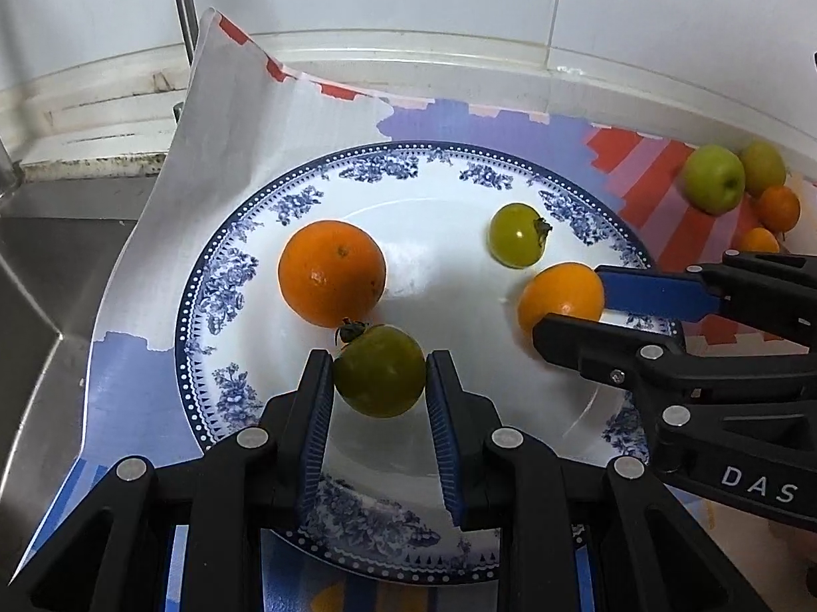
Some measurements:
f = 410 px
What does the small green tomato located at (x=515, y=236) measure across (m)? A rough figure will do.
0.03 metres.

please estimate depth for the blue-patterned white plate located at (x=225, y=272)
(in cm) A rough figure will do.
17 centimetres.

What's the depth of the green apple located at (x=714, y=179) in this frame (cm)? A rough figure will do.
20 centimetres.

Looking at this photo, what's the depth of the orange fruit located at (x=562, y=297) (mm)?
137 millimetres.

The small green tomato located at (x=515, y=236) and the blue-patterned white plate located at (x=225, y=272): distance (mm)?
127 millimetres.

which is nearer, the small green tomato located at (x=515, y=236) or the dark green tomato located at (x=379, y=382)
The dark green tomato.

